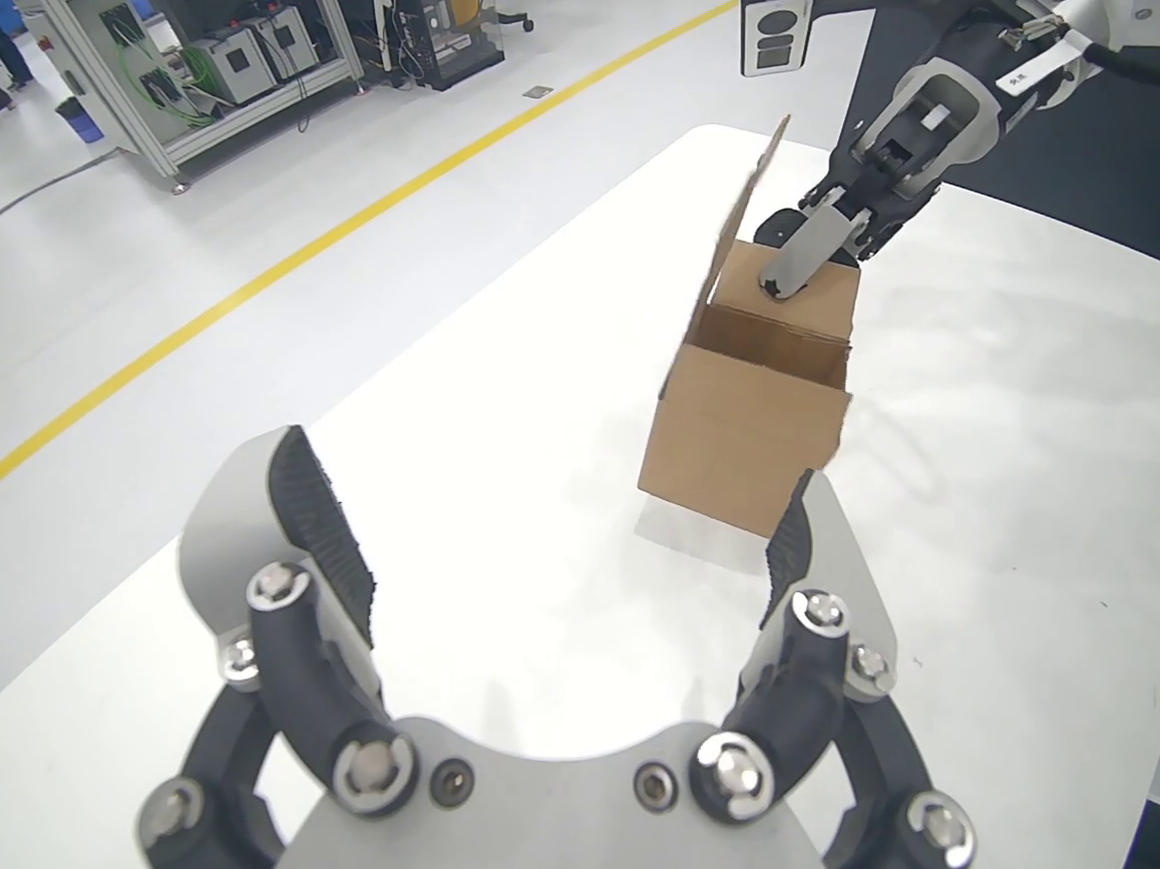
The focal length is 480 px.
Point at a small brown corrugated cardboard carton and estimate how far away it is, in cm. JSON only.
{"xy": [754, 398], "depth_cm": 21.9}
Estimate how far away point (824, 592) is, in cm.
8.8
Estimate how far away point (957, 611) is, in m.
0.273
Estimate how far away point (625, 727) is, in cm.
26.7
